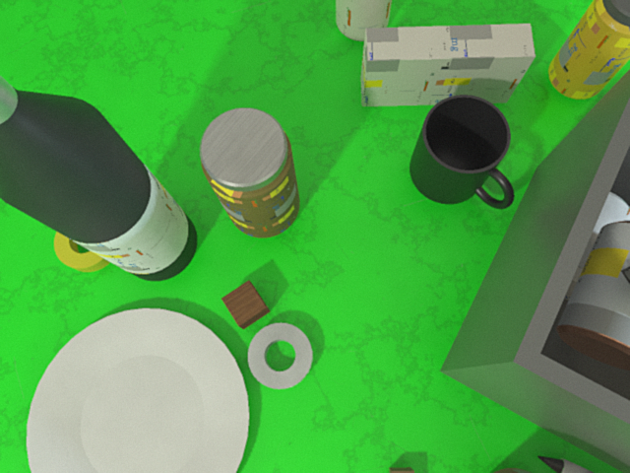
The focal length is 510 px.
Along the viewing direction, how far away is the point at <624, 0>?
~48.0cm
The mug at pixel <464, 147> — depth?
~59.1cm
please estimate depth for the block at pixel <245, 304>
~51.6cm
Depth to the box at pixel <444, 63>, please.
~53.3cm
Depth estimate for the point at <537, 48>, please.
~62.9cm
Is the point at <75, 115> less than 60cm out from the lens?
Yes
Give me the range from the camera to the point at <615, 376>.
~51.6cm
Am I right that the point at <159, 23> is closer to the camera than the point at <196, 236>, or not?
No
